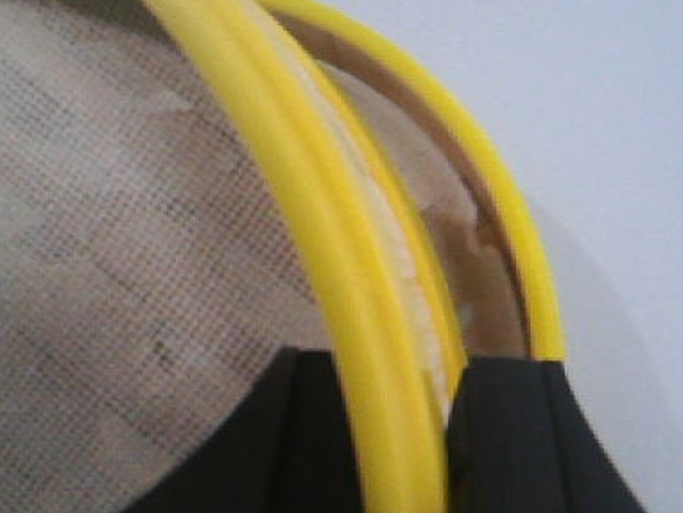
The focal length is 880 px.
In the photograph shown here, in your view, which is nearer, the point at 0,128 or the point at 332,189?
the point at 332,189

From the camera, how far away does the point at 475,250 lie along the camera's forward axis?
0.718 ft

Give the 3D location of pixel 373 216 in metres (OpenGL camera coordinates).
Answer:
(0.003, 0.004, -0.090)

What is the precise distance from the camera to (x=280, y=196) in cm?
9.0

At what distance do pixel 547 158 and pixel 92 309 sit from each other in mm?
165

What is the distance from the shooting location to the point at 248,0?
95mm

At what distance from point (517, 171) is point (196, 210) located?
5.88 inches

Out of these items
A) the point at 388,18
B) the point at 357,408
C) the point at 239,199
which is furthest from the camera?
the point at 388,18

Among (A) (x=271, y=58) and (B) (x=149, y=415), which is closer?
(A) (x=271, y=58)

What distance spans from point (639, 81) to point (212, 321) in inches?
7.22

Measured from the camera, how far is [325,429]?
98mm

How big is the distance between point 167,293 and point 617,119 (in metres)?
0.176

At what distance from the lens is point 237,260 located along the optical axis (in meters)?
0.143

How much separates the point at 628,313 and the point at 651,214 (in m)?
0.031

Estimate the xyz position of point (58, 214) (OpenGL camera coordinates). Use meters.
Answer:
(-0.046, 0.007, -0.149)

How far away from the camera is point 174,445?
14.3 centimetres

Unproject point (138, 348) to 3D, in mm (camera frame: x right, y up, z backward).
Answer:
(-32, -15, -146)

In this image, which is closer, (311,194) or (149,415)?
(311,194)

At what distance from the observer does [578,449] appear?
93 millimetres

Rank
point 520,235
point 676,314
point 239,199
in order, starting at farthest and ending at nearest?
point 676,314 → point 520,235 → point 239,199

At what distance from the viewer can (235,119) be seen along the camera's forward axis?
0.300 feet

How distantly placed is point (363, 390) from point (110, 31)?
8.8cm

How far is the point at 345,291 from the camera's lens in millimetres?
87
